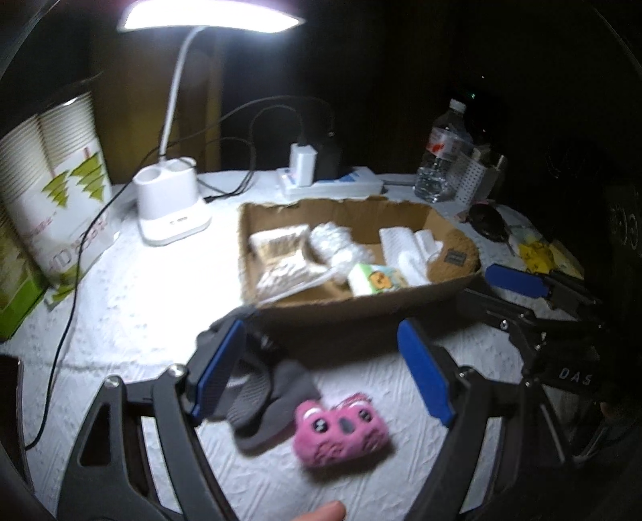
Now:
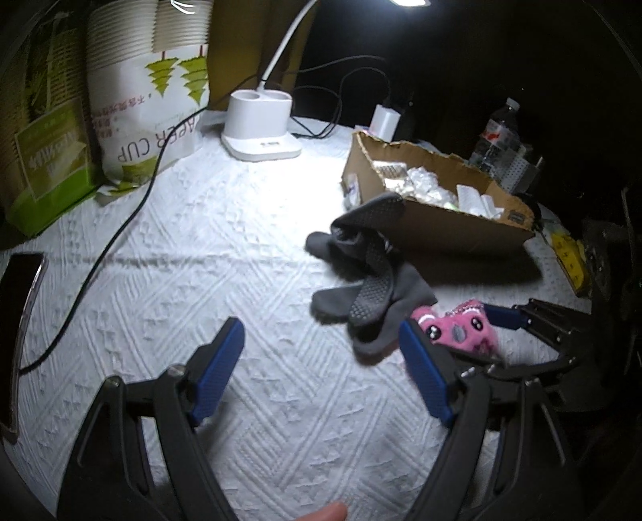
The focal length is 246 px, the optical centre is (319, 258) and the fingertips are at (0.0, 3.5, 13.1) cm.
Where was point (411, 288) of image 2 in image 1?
[289, 387]
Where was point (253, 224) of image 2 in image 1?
[156, 324]
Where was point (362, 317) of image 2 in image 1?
[235, 420]
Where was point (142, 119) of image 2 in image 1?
[55, 236]
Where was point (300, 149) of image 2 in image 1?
[210, 218]
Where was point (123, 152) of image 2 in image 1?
[51, 265]
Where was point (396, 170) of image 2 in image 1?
[289, 242]
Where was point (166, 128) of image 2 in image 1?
[78, 236]
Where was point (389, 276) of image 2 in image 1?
[266, 376]
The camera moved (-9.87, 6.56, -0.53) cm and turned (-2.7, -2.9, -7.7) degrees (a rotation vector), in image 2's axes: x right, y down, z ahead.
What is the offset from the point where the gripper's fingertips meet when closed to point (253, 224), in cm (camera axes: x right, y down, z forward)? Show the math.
Match in image 1: (156, 324)
Lens distortion: too large to triangulate
Estimated depth ≈ 21.1 cm
Right of the camera ≈ -5.8 cm
Down from the camera ≈ -3.0 cm
Offset = (right, down, depth) − fingertips = (-5.8, -3.0, 21.1) − (0.0, 3.5, 13.1) = (-5.8, -6.5, 8.0) cm
Between the fingers? no
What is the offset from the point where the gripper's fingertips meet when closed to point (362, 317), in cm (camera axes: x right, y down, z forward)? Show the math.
Match in image 1: (235, 420)
Lens distortion: too large to triangulate
Estimated depth ≈ 16.2 cm
Right of the camera = (x − centre x) × depth / focal length = (362 − 319) × 16.2 / 246 = 2.8 cm
Down from the camera = (y − centre y) × depth / focal length = (317 − 258) × 16.2 / 246 = 3.9 cm
Offset = (right, down, depth) − fingertips = (2.8, 3.9, 16.2) − (0.0, 3.5, 13.1) = (2.8, 0.4, 3.1) cm
Between the fingers? no
